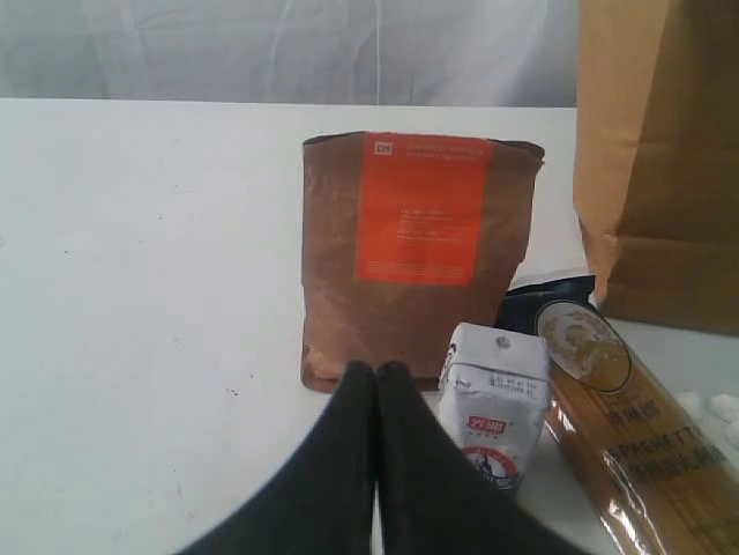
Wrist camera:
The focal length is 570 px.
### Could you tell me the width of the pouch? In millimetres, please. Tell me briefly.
Close to 119mm.

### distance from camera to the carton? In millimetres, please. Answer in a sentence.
It's 249mm away.

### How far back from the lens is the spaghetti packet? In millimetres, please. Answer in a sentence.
It's about 326mm away.

